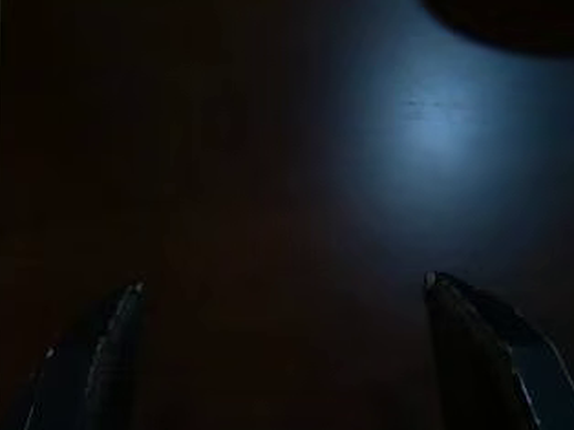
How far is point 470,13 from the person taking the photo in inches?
9.78

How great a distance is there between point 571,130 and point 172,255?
114 mm

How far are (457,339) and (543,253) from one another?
0.09 metres

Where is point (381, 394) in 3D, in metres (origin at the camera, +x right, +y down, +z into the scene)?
(0.016, 0.030, 0.127)

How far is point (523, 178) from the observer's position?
0.633ft

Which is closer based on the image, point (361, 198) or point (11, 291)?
point (11, 291)

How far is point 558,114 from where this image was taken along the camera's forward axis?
20.9cm

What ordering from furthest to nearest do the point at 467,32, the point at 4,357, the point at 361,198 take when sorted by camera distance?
the point at 467,32 > the point at 361,198 > the point at 4,357

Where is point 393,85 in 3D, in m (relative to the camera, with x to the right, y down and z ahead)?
(0.031, -0.038, 0.222)

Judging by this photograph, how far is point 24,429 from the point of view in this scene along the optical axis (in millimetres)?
72

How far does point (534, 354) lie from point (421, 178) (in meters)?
0.12

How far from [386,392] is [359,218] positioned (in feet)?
0.18

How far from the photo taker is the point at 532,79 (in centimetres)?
21.9

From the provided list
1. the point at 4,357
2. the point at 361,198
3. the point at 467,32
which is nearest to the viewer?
the point at 4,357

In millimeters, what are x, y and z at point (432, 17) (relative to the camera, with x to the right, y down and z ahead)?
(47, -65, 248)

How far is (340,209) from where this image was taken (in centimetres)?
17.4

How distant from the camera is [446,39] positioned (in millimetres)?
241

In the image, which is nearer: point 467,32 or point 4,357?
point 4,357

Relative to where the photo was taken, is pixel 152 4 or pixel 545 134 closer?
pixel 545 134

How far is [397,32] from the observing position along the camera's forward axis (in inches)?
9.59

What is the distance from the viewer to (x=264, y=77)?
0.23m

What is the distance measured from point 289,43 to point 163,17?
4.7 centimetres

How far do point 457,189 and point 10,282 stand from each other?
0.361ft
